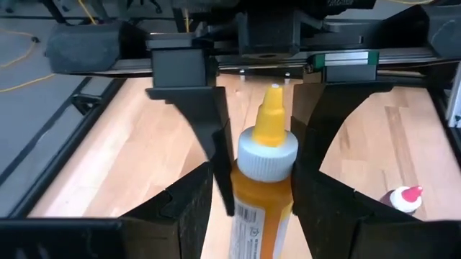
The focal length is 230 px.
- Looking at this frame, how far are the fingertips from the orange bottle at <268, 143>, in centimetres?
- The orange bottle at <268, 143> is located 1.7 centimetres from the end effector's fingertips.
